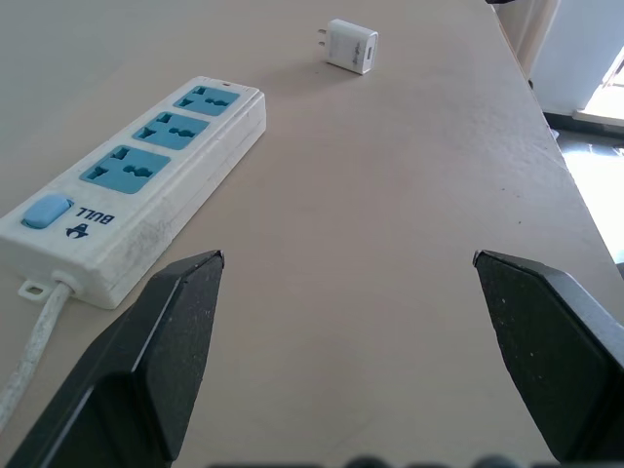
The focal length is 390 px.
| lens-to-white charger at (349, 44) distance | 35 cm |
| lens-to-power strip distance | 16 cm |
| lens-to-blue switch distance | 16 cm |
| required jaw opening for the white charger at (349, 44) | 5 cm |
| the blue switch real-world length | 2 cm |
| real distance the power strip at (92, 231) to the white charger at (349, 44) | 29 cm |
